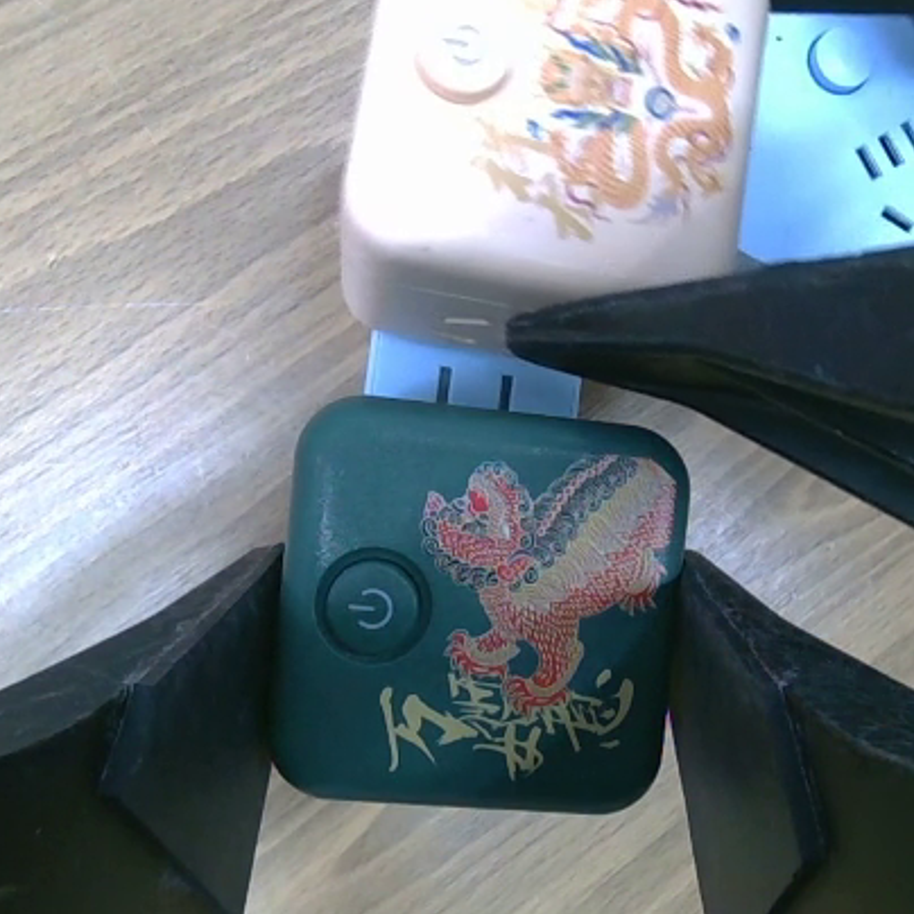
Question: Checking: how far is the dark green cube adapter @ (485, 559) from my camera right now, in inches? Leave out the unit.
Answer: 4.7

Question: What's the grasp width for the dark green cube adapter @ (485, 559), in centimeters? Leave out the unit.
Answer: 5.3

